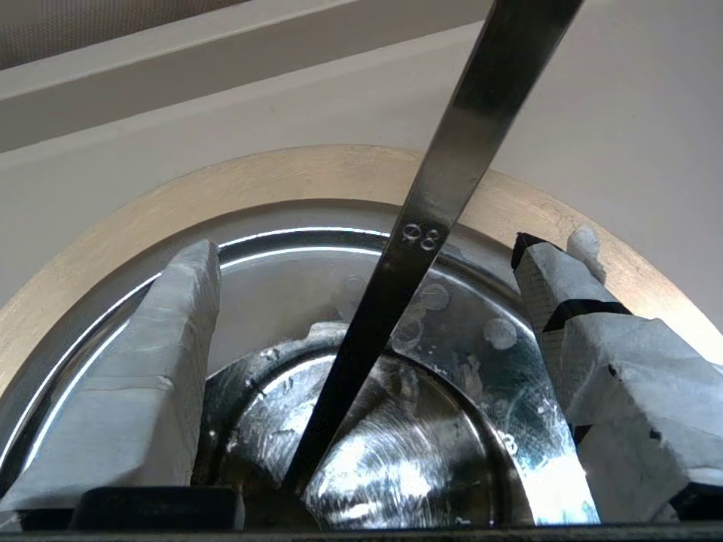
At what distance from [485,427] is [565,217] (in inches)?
3.26

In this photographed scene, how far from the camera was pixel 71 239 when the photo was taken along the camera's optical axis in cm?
19.1

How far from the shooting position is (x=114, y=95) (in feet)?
0.645

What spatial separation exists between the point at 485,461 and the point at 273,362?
0.251 feet

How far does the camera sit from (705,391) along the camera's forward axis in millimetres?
75

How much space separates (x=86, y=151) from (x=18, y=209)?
1.48 inches

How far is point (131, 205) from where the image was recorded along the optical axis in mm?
190

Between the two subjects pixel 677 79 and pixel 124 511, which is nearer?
pixel 124 511

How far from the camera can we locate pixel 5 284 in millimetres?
187

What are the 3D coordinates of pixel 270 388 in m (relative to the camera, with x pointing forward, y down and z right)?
(0.166, 0.041, -0.032)

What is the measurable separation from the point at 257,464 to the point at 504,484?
0.078 meters

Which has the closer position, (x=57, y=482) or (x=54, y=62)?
(x=57, y=482)

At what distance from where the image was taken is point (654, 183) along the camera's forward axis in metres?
0.190

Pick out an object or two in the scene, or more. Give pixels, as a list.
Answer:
- handle (449, 181)

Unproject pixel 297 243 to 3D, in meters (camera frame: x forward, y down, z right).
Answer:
(0.184, -0.010, -0.024)

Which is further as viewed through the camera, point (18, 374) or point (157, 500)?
point (18, 374)

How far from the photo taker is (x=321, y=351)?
0.556 ft

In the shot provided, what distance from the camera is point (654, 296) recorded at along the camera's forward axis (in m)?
0.166
